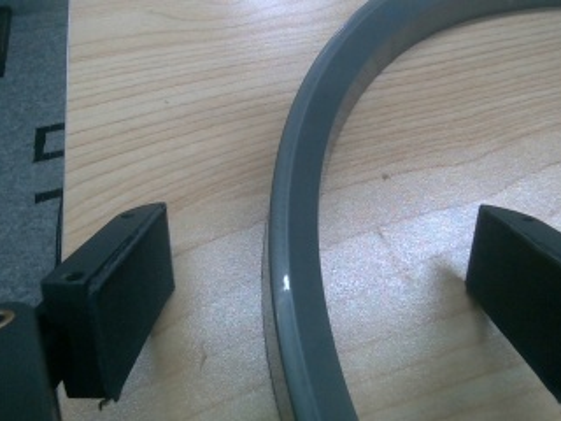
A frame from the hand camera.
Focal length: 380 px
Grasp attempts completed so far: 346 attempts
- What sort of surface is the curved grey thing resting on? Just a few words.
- A light wood-grain tabletop
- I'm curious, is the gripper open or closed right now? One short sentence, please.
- The gripper is open.
- What's the z-distance of the table at (177, 106) from the camera? Report lengths in inches.
- That's 5.3 inches.
- How far off is pixel (484, 216) from whoever took this picture? Report lengths in inches.
- Pixel (484, 216) sits about 3.3 inches away.
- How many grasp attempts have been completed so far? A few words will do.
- 346 attempts
- how far is it the table at (177, 106) to pixel (484, 216)
Report lengths in inches.
- 4.1 inches or so.
- Pixel (37, 190) closer than 60 inches to the lens? (yes/no)
- yes
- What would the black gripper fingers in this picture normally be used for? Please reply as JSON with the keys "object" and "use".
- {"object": "black gripper fingers", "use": "grasping and holding objects"}
